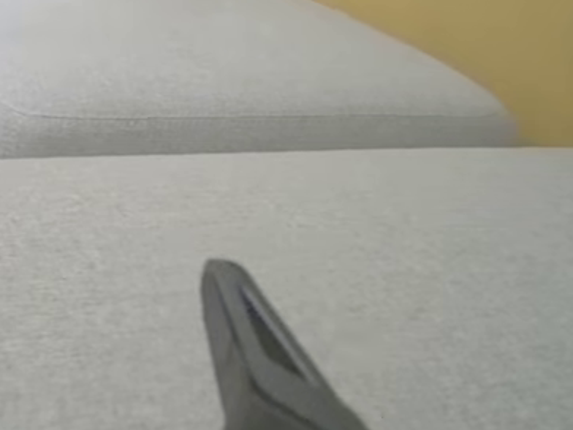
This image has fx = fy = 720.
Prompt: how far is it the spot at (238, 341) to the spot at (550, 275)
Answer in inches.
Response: Best guess: 11.9 in.

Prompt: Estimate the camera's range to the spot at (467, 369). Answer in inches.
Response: Somewhere near 11.5 in.

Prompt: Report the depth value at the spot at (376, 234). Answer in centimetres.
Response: I'd say 37.7 cm.

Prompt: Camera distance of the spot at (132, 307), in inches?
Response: Close to 11.1 in.

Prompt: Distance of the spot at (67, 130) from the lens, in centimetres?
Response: 61.3 cm.

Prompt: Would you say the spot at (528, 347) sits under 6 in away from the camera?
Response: No.

